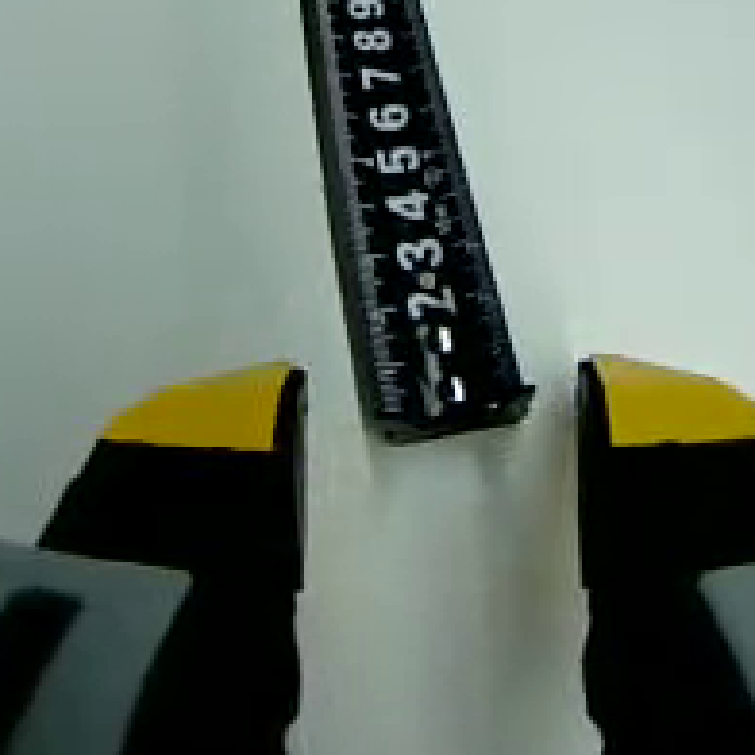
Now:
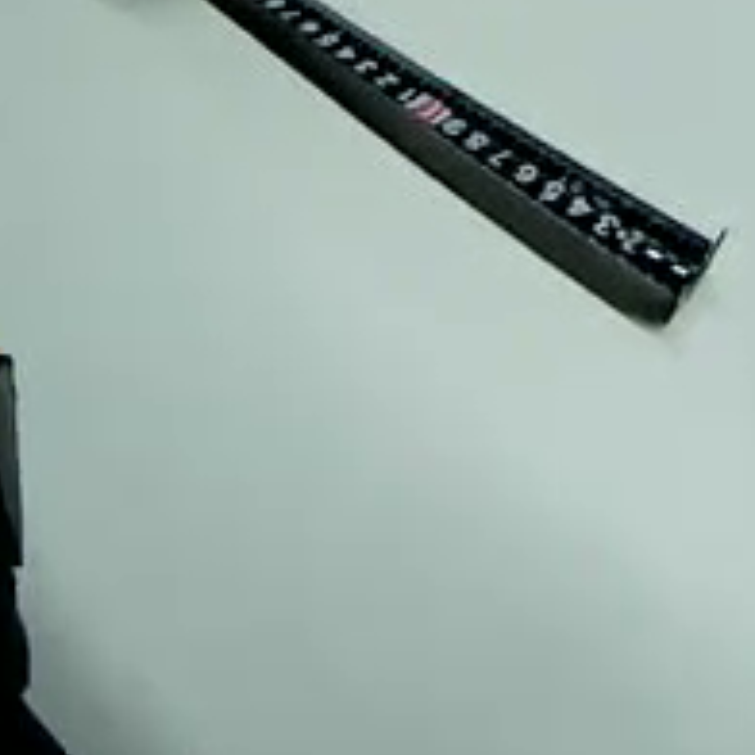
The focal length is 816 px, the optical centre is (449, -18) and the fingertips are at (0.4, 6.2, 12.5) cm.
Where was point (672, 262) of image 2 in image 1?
[454, 374]
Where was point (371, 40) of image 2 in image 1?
out of view
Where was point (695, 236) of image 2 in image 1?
[508, 363]
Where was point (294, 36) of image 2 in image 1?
out of view
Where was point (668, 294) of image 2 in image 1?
[402, 406]
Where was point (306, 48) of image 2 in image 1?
out of view
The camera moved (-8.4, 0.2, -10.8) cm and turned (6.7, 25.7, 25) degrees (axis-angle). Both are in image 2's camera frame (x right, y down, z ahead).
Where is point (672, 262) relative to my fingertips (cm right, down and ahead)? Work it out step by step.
In image 1: (454, 374)
Lens distortion: noticeable, but triangulation still works here
With the camera's turn undone = (454, 374) rotated by (-6.7, -25.7, -25) degrees = (283, 563)
Disparity in x = 283 - 672 = -389 px
Pixels from centre = 283 - 449 = -166 px
Depth = (focal length * move right - pixels from centre * move ahead) / disparity = (816 * (-8.4) - (-166) * (-10.8)) / (-389) = (-6854.4 - 1792.8) / (-389) = -8647.2 / (-389) = 22.2 cm
Right of the camera ≈ 6.5 cm
Down from the camera ≈ 8.2 cm
From the fingertips = (right, down, depth) - fingertips = (6.5, 8.2, 22.2) - (0.4, 6.2, 12.5) = (6.1, 2.0, 9.7) cm
Between the fingers? no
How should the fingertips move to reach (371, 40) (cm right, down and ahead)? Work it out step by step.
In image 1: out of view, so can't triangulate
Estimated depth ≈ 28.9 cm
Right of the camera = (x - centre x) * depth / focal length = (371 - 449) * 28.9 / 816 = -2.8 cm
Down from the camera = (y - centre y) * depth / focal length = (40 - (-18)) * 28.9 / 816 = 2.1 cm
From the fingertips = (right, down, depth) - fingertips = (-2.8, 2.1, 28.9) - (0.4, 6.2, 12.5) = (-3.2, -4.1, 16.4) cm
Between the fingers? no
